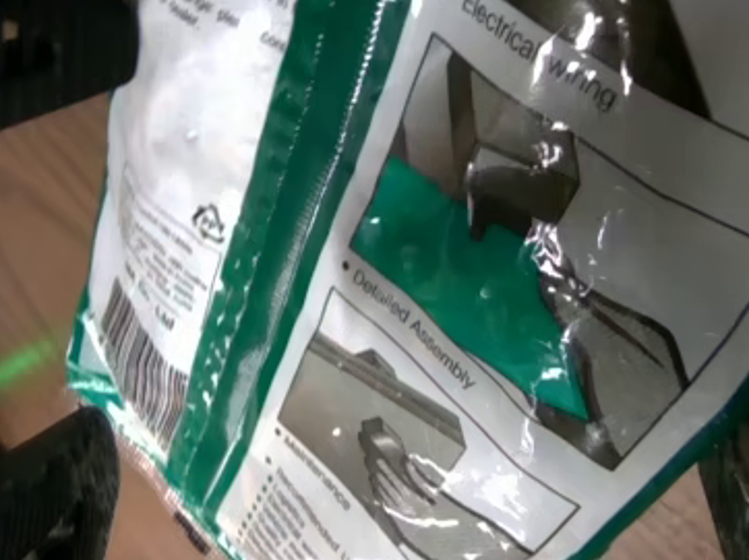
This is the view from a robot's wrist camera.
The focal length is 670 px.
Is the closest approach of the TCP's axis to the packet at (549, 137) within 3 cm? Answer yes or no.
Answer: No.
